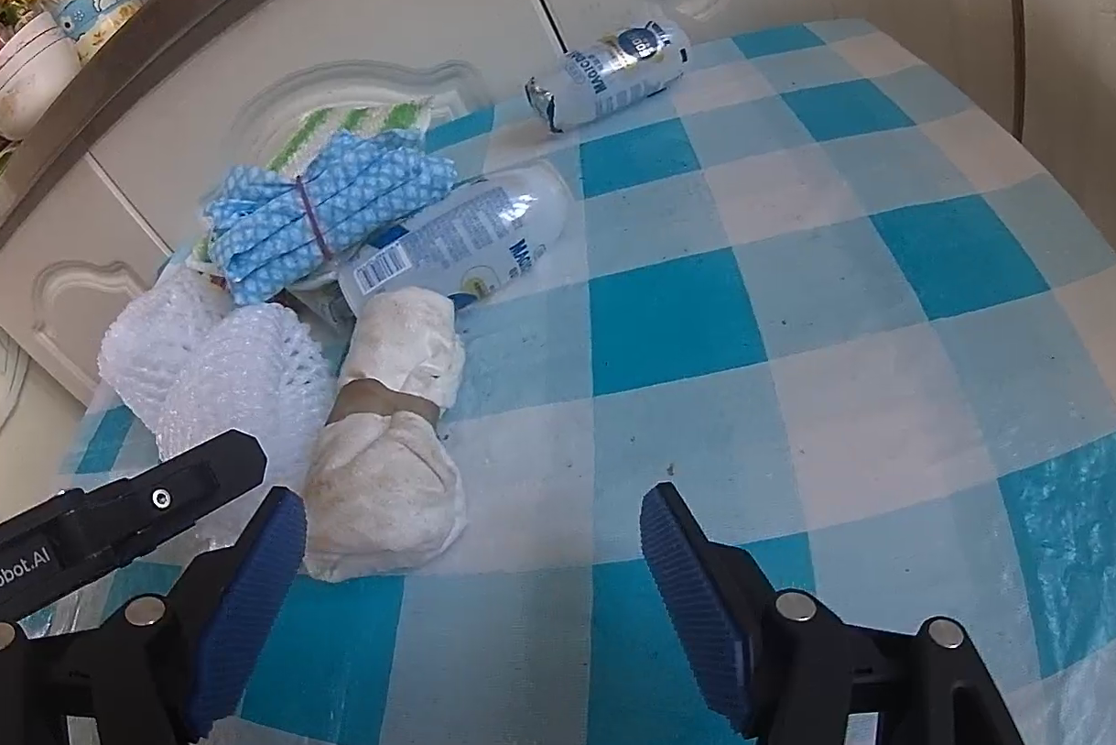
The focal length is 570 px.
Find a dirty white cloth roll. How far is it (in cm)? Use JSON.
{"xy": [385, 493], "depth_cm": 13.9}
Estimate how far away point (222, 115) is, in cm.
39.4
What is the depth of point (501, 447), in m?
0.178
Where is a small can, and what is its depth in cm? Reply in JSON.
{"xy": [600, 79], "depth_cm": 26.8}
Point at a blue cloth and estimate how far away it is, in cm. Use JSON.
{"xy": [361, 187], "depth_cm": 20.6}
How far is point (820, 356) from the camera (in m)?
0.147
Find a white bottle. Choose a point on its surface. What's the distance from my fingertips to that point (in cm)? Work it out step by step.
Where the fingertips would meet: pixel (485, 504), depth: about 12.9 cm
White bottle: pixel (467, 245), depth: about 20.6 cm
Ahead = object depth - fingertip depth = 20.6 - 12.9 = 7.7 cm
Right of the fingertips: about -0.6 cm
Down from the fingertips: about -7.5 cm
Total distance = sqrt(ahead^2 + right^2 + down^2) = sqrt(7.7^2 + (-0.6)^2 + (-7.5)^2) = 10.8 cm
